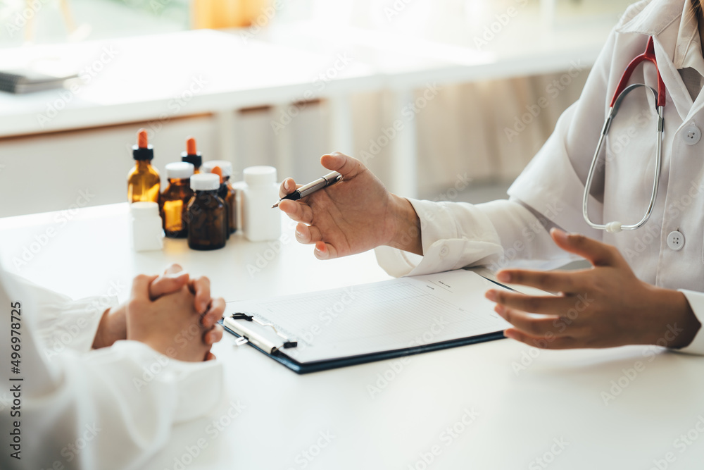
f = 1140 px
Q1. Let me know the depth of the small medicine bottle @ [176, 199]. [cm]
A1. ~142.2 cm

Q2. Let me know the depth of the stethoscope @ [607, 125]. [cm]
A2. ~131.6 cm

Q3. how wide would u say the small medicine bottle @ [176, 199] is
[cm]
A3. ~3.8 cm

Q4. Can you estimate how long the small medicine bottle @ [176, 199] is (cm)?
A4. ~9.5 cm

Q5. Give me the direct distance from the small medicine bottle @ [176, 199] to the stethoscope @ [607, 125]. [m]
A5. ~0.533 m

